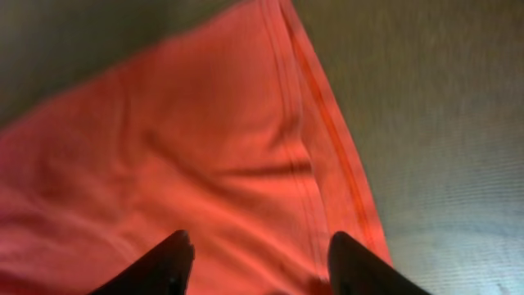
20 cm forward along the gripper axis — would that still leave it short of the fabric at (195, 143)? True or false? False
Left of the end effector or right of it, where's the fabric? Easy: left.
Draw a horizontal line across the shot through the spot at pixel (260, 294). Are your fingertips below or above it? In the shot, the fingertips are above the spot at pixel (260, 294).
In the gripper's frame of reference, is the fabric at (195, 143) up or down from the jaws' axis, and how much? Shift 2.2 cm down.
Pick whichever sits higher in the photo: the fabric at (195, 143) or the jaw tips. The fabric at (195, 143) is higher in the photo.
